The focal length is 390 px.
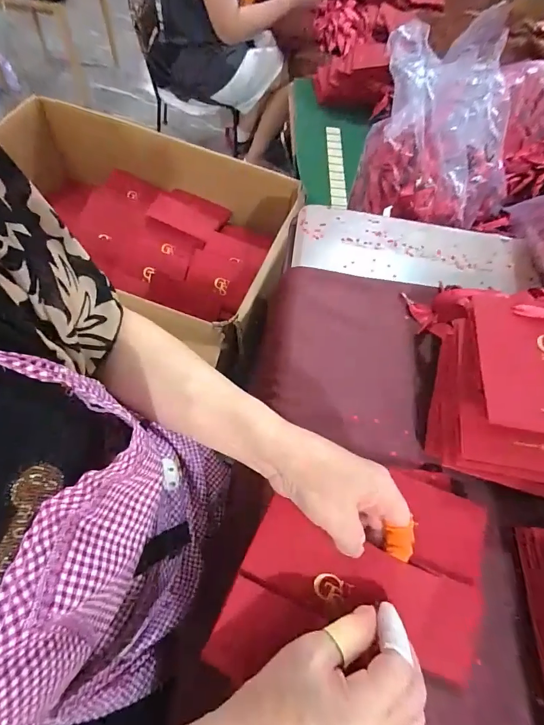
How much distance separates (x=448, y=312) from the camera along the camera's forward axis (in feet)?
1.557

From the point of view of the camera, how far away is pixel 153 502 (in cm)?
29.8

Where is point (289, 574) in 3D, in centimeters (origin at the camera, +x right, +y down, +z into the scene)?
(1.0, 16.9, 31.1)

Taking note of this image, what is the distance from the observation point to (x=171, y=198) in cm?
85.4

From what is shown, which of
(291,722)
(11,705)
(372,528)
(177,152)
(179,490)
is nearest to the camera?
(11,705)

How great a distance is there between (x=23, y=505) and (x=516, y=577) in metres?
0.408

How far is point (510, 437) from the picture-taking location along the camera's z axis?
37.2 centimetres

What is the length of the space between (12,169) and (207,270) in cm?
55.0

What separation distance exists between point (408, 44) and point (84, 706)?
965 mm

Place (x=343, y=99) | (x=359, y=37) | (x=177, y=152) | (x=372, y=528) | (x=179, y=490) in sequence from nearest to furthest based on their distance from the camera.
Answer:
1. (x=372, y=528)
2. (x=179, y=490)
3. (x=177, y=152)
4. (x=343, y=99)
5. (x=359, y=37)

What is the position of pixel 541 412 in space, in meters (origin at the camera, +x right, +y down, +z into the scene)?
(0.229, 0.043, 0.357)

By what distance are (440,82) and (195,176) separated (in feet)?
1.580

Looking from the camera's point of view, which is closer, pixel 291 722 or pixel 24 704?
pixel 24 704

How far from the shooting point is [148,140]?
82.0 centimetres

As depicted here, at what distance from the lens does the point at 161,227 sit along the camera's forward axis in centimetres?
79.5

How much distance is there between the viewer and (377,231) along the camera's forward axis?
0.561m

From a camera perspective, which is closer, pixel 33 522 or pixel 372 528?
pixel 33 522

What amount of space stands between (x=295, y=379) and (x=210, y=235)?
0.478 meters

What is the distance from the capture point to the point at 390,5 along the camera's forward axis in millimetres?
1348

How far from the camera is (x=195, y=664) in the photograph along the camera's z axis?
1.762 ft

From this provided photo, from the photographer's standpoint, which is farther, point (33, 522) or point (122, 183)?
point (122, 183)

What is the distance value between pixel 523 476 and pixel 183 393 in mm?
313

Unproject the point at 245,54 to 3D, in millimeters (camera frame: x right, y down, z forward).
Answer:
(-105, -1065, 1355)
